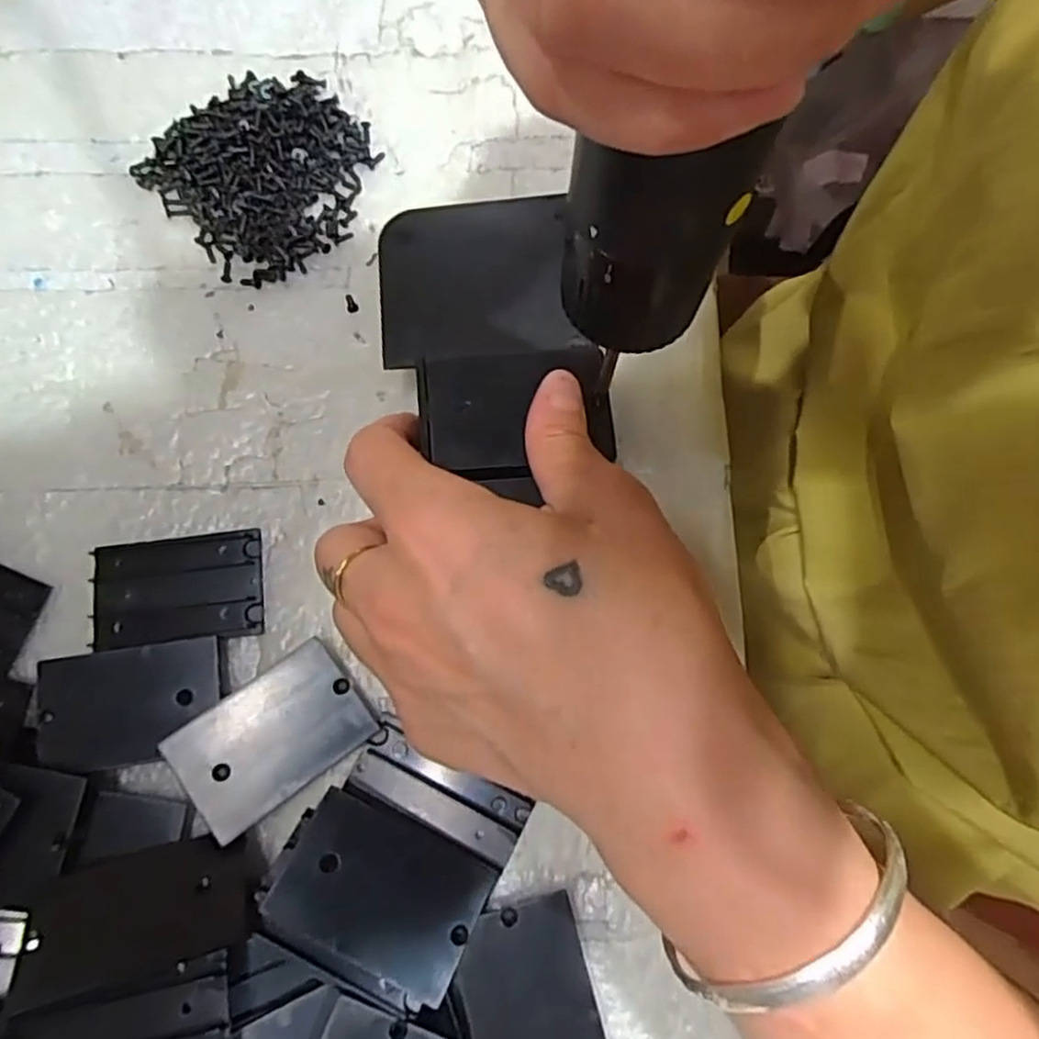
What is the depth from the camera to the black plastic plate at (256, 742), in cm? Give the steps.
Opposite edges: (188, 797), (352, 682)
Physical size parallel to the image plane ≈ 6.1 cm
Size in pixels = √((352 - 188)² + (797 - 682)²) = 200 px
Focal length ≈ 690 px
Distance from the camera = focal length · physical size / size in pixels = 690 · 6.1 / 200 = 21.0 cm
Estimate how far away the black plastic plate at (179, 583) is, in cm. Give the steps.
Opposite edges: (93, 598), (263, 581)
Physical size parallel to the image plane ≈ 5.7 cm
Size in pixels = √((263 - 93)² + (598 - 581)²) = 171 px
Distance from the camera = focal length · physical size / size in pixels = 690 · 5.7 / 171 = 23.0 cm
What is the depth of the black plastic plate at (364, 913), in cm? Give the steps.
Opposite edges: (289, 854), (463, 946)
Physical size parallel to the image plane ≈ 5.6 cm
Size in pixels = √((463 - 289)² + (946 - 854)²) = 197 px
Distance from the camera = focal length · physical size / size in pixels = 690 · 5.6 / 197 = 19.6 cm
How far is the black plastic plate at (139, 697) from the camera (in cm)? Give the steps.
Opposite edges: (35, 721), (220, 695)
Physical size parallel to the image plane ≈ 5.9 cm
Size in pixels = √((220 - 35)² + (721 - 695)²) = 187 px
Distance from the camera = focal length · physical size / size in pixels = 690 · 5.9 / 187 = 21.8 cm
